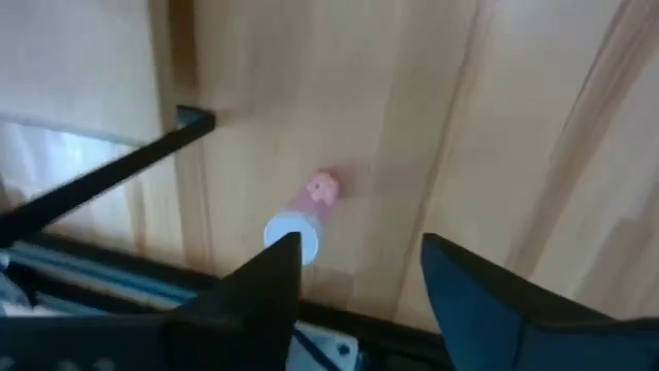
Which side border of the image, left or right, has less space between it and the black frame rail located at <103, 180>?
left
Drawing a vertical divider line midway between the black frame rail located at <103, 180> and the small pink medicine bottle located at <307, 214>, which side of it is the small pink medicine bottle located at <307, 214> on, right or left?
right
